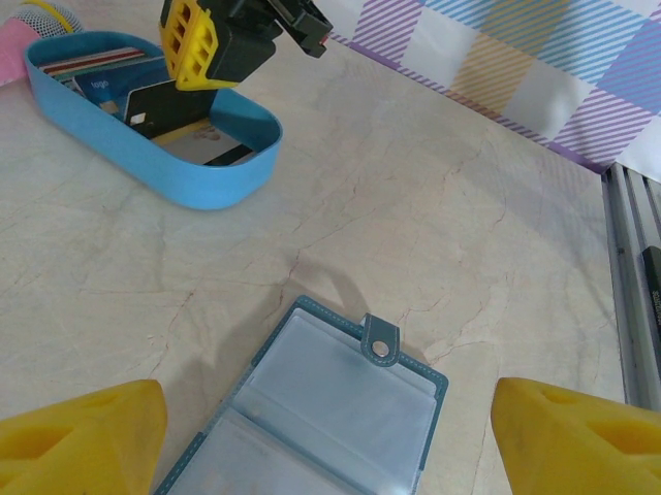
[request] What's the as-the-crow-flies distance from the bench at column 465, row 206 to the card holder at column 341, row 392 in centimetres?
[reply] Around 24.7 cm.
[request] how far is the spot at column 99, row 213 from the spot at column 50, row 300 in real life
Use centimetres.
[reply] Around 6.9 cm.
[request] The bench at column 465, row 206 is it farther from camera than the spot at column 99, row 213?
[reply] Yes.
[request] Need depth of the card holder at column 341, row 392 from the camera. Use centimetres.
[reply] Around 21.3 cm.
